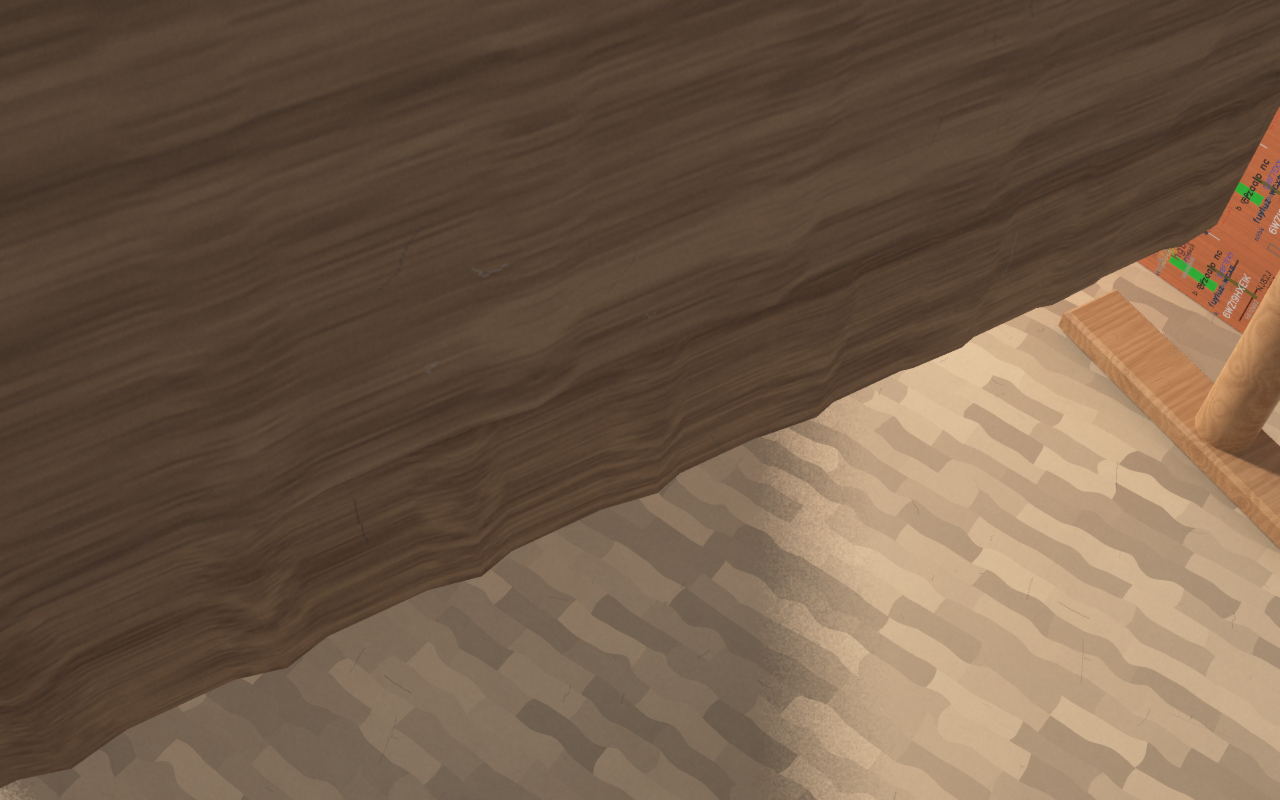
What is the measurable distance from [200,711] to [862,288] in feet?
0.904

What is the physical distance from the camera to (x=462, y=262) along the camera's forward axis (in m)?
0.234

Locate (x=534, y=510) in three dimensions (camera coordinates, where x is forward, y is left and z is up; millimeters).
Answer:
(374, 28, -29)

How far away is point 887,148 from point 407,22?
0.113 metres

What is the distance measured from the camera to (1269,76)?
336mm

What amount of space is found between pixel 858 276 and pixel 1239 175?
16.1cm

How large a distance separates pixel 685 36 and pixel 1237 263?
0.450 meters

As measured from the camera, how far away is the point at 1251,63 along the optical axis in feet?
1.073

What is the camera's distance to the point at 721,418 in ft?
1.282

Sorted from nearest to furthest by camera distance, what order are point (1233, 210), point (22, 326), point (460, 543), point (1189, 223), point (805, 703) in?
point (22, 326)
point (460, 543)
point (1189, 223)
point (805, 703)
point (1233, 210)

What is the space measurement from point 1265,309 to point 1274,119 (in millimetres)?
88

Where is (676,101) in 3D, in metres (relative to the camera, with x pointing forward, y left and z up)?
(0.234, -0.006, 0.049)

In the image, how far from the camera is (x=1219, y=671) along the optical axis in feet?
1.698

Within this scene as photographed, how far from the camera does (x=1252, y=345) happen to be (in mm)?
526

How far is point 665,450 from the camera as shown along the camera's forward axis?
38.3 cm

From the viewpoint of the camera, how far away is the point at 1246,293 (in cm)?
60.7

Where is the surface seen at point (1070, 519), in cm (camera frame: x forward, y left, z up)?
(55.6, -16.8, -4.7)

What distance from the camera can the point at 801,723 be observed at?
498mm

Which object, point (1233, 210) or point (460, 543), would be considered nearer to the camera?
point (460, 543)

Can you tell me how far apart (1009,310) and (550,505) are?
0.160m

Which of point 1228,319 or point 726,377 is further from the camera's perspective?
point 1228,319

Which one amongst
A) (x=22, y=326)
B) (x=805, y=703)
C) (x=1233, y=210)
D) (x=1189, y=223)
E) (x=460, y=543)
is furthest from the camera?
(x=1233, y=210)

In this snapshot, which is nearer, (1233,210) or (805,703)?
(805,703)
